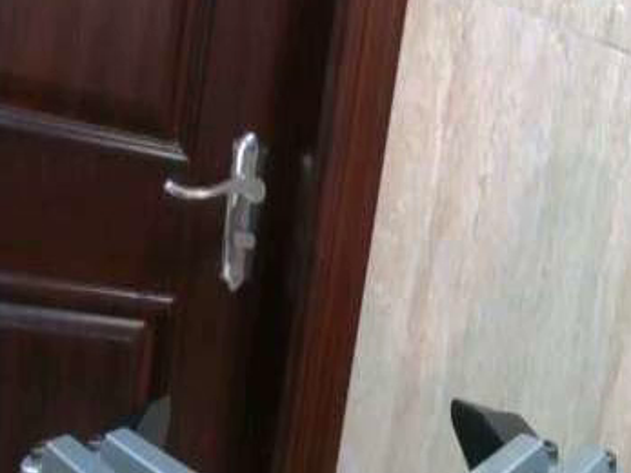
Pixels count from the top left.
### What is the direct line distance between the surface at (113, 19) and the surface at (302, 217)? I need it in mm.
About 261 mm.

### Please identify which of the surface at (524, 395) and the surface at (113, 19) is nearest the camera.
The surface at (113, 19).

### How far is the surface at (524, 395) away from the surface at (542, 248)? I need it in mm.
About 143 mm.

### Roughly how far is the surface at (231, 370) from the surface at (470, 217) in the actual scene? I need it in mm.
About 316 mm.

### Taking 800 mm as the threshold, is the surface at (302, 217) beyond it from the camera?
Nope.

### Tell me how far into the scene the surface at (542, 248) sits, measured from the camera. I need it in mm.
About 749 mm.

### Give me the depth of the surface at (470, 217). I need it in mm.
About 704 mm.

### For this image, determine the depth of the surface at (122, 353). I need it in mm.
About 671 mm.

